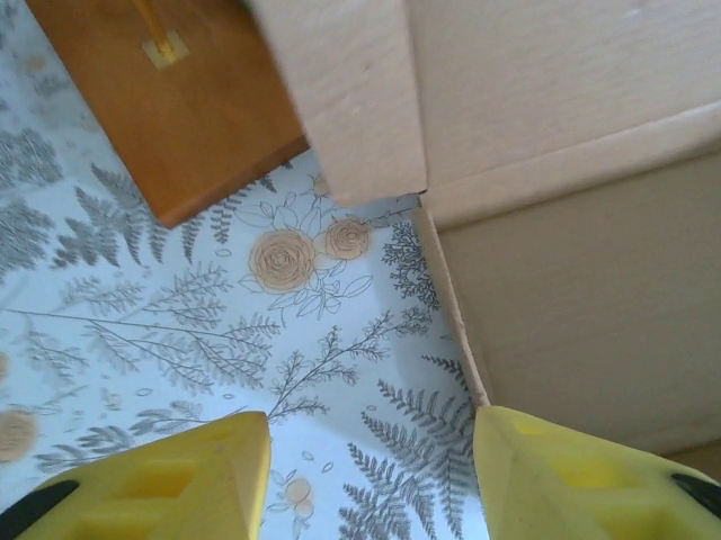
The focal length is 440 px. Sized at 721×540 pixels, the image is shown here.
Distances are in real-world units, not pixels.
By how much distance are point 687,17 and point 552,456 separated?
7.58 inches

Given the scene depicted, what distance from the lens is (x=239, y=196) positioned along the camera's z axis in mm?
277

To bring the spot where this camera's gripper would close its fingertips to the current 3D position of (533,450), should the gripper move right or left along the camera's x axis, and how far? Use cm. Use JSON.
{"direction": "right", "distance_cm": 2.6}

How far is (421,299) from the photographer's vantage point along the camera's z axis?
0.26 meters

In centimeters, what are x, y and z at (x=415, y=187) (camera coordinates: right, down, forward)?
(2.4, -4.0, 21.2)

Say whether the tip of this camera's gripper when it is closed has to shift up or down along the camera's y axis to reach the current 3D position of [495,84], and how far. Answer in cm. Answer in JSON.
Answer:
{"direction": "up", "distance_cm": 11.0}

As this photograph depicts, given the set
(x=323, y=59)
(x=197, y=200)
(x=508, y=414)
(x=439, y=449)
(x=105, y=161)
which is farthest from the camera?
(x=105, y=161)

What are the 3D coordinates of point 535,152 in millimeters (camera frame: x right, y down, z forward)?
(86, -60, 220)

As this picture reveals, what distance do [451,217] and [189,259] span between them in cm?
15.8

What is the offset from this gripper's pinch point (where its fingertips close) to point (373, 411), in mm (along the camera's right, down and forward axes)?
(3, 44, 151)

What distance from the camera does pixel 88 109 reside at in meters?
0.29

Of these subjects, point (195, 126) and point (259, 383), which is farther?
point (195, 126)

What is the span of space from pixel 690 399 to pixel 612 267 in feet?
0.27

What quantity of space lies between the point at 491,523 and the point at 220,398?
0.19m

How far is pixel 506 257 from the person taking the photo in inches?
10.42

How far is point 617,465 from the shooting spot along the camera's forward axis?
0.07 metres

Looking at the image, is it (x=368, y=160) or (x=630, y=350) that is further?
(x=630, y=350)

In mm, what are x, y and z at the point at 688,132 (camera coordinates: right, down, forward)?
(180, -77, 241)

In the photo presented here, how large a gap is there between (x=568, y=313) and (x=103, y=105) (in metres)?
0.31

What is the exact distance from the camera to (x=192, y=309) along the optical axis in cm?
25.7

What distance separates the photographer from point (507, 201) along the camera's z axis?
0.26 meters

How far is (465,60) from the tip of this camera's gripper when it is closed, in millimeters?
138

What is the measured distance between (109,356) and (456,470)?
0.672 ft

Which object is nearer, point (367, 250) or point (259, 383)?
point (259, 383)

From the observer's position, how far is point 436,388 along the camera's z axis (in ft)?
0.82

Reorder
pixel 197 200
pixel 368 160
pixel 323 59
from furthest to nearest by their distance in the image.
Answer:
pixel 197 200 > pixel 368 160 > pixel 323 59

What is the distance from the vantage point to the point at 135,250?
265 millimetres
